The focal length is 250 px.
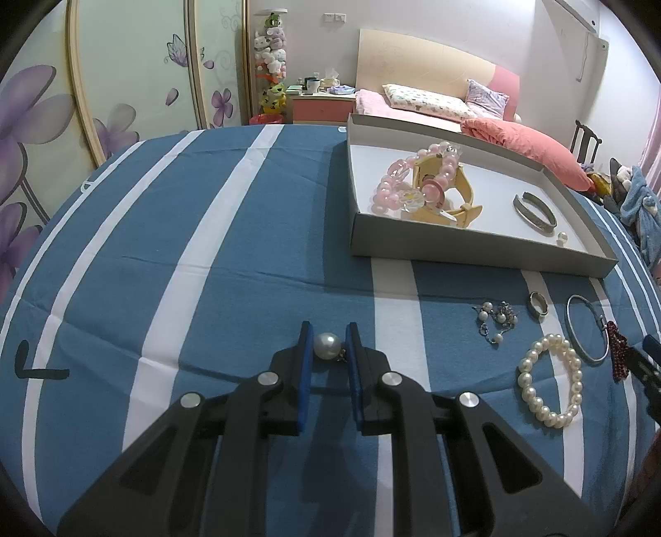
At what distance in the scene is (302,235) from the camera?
17.6cm

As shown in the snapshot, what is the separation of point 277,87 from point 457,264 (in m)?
1.998

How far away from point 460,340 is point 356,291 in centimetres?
7.0

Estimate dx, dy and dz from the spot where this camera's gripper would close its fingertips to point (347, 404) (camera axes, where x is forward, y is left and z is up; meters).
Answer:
(-0.023, -0.008, -0.029)

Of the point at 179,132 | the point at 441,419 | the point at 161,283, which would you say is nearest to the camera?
the point at 441,419

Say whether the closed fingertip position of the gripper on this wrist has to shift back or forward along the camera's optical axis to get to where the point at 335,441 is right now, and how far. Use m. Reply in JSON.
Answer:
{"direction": "back", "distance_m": 0.035}

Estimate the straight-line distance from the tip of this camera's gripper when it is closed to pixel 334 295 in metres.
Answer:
0.025

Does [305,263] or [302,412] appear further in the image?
[305,263]

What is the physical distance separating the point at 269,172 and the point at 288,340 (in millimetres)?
171

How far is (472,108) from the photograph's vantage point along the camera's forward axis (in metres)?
1.450

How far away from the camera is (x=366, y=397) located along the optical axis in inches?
2.84

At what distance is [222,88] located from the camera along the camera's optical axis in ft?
4.091

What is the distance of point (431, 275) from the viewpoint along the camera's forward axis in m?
0.159

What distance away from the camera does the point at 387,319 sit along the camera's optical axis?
137 millimetres

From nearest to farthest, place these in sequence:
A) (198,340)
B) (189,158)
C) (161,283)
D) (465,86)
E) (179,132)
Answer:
(198,340)
(161,283)
(189,158)
(179,132)
(465,86)

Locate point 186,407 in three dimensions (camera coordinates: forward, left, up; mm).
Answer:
(59, 43, -42)

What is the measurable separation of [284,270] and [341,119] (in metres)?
1.825

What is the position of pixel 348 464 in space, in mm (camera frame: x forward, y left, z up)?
(88, -8, -87)

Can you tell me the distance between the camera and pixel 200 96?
39.98 inches

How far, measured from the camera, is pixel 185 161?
0.252 metres

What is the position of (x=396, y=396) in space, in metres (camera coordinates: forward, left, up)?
(0.069, -0.020, -0.039)

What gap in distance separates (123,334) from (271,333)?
0.328 ft

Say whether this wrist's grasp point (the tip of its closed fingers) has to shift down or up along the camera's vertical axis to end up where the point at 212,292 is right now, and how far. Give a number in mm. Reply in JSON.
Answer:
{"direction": "up", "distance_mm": 21}

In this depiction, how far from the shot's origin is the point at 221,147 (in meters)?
0.273

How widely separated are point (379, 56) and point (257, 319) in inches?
84.08

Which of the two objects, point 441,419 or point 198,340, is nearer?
point 441,419

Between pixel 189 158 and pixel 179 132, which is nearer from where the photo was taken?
pixel 189 158
